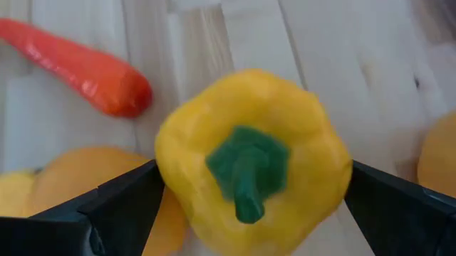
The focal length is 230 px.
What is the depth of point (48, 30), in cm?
18.6
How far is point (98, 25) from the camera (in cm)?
18.4
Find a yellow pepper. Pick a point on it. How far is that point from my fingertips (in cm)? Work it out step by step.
Where the fingertips would meet: at (251, 170), depth ≈ 11.0 cm
Yellow pepper: at (254, 159), depth ≈ 7.9 cm
Forward = object depth - fingertip depth = 7.9 - 11.0 = -3.1 cm
Right of the fingertips ≈ -0.2 cm
Down from the fingertips ≈ -0.9 cm
Distance = √(forward² + right² + down²) = √((-3.1)² + (-0.2)² + (-0.9)²) = 3.2 cm
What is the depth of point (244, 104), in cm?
8.3
